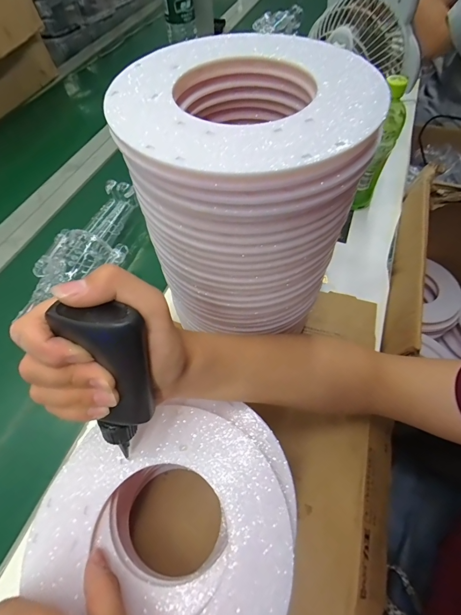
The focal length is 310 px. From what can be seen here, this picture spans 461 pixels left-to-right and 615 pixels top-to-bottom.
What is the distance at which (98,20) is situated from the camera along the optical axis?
1015mm

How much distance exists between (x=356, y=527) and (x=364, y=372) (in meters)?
0.17

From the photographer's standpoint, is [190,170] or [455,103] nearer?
[190,170]

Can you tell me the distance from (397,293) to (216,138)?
38.9cm

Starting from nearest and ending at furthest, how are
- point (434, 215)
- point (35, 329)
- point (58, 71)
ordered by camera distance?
point (35, 329), point (434, 215), point (58, 71)

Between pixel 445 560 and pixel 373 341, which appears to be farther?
pixel 373 341

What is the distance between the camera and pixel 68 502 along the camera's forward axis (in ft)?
0.80

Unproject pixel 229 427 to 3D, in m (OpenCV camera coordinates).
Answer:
(-0.001, 0.105, 0.272)

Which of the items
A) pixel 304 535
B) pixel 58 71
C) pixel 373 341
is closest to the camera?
pixel 304 535

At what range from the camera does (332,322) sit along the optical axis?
464mm

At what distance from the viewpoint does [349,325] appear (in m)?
0.46

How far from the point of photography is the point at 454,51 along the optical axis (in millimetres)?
825

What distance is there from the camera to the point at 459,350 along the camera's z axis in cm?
69.6

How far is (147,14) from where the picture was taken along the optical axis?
1.22m

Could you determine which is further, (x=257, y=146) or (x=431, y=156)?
(x=431, y=156)

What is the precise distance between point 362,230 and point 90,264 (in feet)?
1.55

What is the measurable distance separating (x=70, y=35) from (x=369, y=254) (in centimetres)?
113.0

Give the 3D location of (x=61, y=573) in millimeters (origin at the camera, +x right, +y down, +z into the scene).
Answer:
(-120, 189, 220)

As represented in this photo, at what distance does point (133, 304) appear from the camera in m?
0.18

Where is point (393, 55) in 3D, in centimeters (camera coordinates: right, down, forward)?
(33.1, -50.9, 62.4)

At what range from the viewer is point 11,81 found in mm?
767

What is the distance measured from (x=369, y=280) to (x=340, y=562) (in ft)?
1.25

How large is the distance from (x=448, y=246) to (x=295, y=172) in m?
0.68
